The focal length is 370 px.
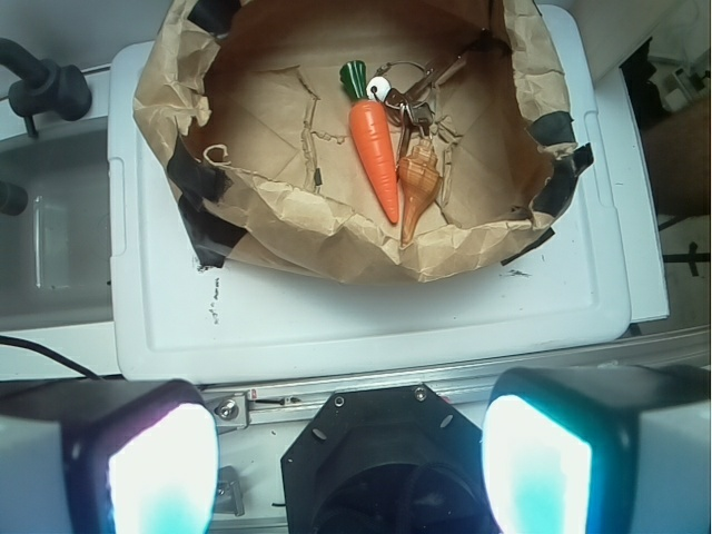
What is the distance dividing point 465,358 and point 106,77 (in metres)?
0.405

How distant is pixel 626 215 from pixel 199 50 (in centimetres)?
35.0

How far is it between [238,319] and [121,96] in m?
0.224

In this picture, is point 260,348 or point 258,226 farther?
point 260,348

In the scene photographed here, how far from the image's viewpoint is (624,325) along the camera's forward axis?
28.8 cm

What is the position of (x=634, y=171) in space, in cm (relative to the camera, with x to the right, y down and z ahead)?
(25.7, -8.7, 29.8)

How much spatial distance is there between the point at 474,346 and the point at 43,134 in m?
0.438

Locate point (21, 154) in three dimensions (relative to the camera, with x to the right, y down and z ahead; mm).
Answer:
(-309, -115, 329)

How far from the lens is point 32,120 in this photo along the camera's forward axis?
32.2cm

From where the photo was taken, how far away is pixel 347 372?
0.946 ft

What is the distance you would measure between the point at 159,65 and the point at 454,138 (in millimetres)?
218

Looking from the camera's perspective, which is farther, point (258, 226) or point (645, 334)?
point (645, 334)

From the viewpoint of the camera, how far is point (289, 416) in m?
0.291

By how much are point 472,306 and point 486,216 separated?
0.238ft

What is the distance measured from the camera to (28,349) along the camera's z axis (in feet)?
1.025

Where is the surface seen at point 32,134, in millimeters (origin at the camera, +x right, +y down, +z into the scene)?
(-294, -133, 325)

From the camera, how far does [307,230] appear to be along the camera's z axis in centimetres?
19.5

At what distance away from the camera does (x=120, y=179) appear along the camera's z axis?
0.305 meters

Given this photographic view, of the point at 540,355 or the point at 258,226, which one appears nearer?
the point at 258,226

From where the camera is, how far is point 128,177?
1.000 feet

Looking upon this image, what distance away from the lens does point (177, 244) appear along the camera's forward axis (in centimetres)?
29.9
